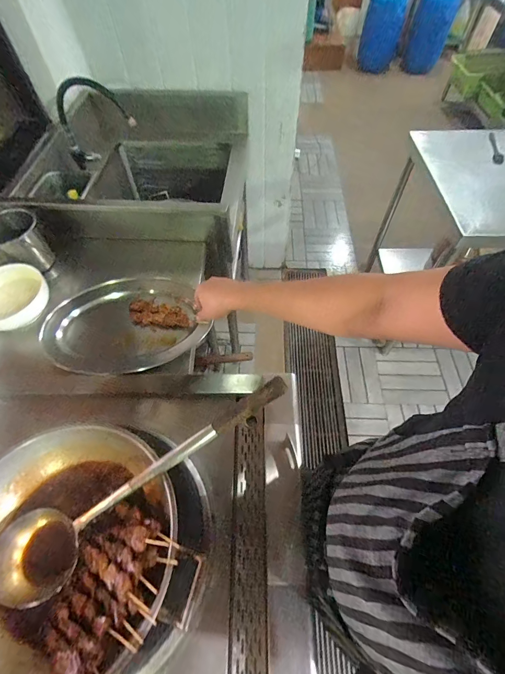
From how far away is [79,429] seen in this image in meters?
0.55

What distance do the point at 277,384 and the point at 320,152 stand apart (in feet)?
7.51

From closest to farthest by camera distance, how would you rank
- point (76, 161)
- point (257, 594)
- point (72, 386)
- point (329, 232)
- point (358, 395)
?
point (257, 594) → point (72, 386) → point (76, 161) → point (358, 395) → point (329, 232)

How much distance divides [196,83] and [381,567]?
5.053 feet

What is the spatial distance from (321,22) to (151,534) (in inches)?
80.02

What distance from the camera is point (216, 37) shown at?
1.02 meters

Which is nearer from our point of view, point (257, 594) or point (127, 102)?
point (257, 594)

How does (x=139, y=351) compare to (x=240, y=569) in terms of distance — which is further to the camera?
(x=139, y=351)

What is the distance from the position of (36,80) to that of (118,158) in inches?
12.19

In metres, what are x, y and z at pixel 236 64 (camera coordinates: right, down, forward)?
(-0.052, -0.895, 1.057)

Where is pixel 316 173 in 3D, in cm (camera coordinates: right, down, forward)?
(43.6, -110.8, 219.2)

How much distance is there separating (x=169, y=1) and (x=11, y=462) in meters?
1.38

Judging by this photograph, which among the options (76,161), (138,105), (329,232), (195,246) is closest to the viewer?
(195,246)

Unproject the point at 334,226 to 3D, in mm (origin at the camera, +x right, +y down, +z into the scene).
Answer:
(512, -688, 2014)

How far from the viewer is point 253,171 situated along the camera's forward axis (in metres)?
1.37

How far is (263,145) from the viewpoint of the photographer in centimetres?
128.4

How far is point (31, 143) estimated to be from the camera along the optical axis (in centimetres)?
108.3

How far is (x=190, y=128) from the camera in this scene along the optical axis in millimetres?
1184

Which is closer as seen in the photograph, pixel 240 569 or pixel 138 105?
pixel 240 569

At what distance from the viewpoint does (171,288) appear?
2.661 ft

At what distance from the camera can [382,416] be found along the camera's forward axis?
1.39 metres

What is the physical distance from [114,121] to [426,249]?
1.49 metres

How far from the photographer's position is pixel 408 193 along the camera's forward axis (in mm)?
1329
